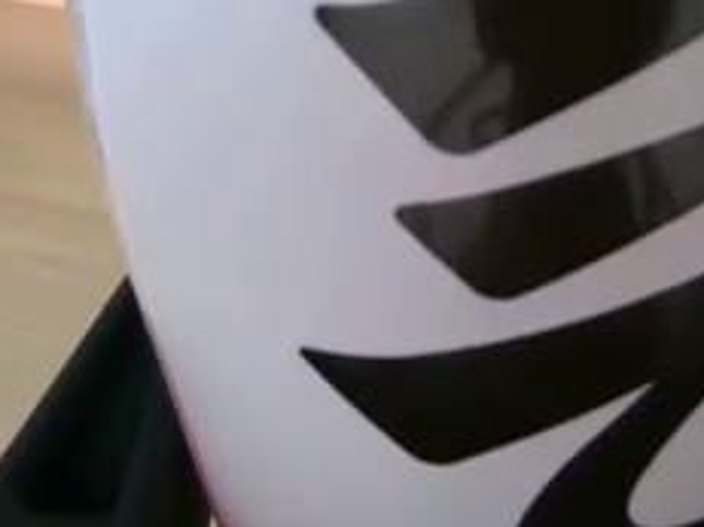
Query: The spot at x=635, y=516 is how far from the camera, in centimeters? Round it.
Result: 7 cm
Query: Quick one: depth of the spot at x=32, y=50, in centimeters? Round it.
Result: 65 cm
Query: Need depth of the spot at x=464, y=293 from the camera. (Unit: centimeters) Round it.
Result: 6 cm
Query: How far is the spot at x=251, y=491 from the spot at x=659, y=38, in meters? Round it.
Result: 0.05 m
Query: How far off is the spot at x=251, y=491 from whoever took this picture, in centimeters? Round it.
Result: 8 cm
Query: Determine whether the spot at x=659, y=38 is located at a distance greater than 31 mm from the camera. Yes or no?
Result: yes
